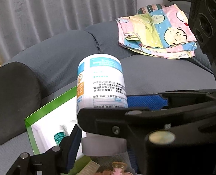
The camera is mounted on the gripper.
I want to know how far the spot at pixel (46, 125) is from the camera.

about 30.4cm

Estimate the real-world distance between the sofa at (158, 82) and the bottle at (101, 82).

about 39.7cm

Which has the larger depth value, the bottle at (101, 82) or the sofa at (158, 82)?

the sofa

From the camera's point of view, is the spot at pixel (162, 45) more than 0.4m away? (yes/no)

yes

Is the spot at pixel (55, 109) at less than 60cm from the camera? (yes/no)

yes

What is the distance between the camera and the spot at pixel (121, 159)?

about 21.7cm

